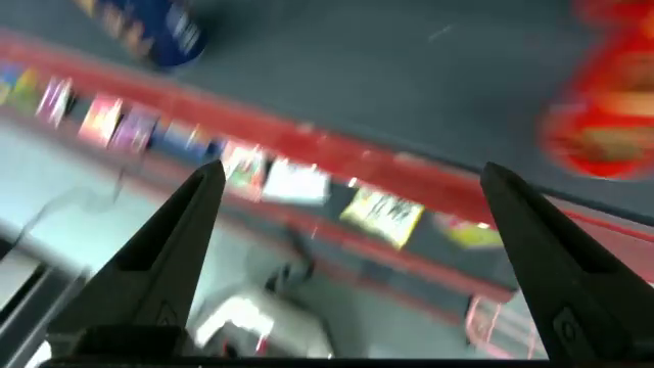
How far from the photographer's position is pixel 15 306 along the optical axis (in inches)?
12.54

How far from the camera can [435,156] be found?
232 mm

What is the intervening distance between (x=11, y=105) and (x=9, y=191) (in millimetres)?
780

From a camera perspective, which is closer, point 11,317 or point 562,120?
point 562,120

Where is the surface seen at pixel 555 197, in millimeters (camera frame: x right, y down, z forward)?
(147, 9, 213)

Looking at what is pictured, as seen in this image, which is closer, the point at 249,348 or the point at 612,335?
the point at 612,335

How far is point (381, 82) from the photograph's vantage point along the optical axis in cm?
26.4

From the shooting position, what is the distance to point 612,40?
24.7cm

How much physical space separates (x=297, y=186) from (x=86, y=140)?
59.0 centimetres

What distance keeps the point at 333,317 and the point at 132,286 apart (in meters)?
1.106

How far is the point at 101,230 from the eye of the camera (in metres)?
1.241

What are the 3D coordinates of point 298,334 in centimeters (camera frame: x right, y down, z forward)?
(-7.4, 38.5, 84.8)

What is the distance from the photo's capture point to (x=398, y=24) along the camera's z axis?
0.286 meters

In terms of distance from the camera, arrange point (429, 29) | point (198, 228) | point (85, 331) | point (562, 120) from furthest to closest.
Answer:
point (429, 29) > point (562, 120) > point (198, 228) > point (85, 331)

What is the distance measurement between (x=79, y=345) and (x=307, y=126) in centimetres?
21.3

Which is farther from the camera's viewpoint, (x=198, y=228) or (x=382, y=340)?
(x=382, y=340)

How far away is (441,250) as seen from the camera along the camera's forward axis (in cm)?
63.1

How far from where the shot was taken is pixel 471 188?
0.742 ft

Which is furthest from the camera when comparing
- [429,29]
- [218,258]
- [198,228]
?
[218,258]

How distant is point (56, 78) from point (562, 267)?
473mm

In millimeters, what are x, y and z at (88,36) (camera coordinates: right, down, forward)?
(-262, -162, 359)

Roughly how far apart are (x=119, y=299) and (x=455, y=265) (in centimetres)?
63.3

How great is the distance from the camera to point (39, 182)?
4.624 ft
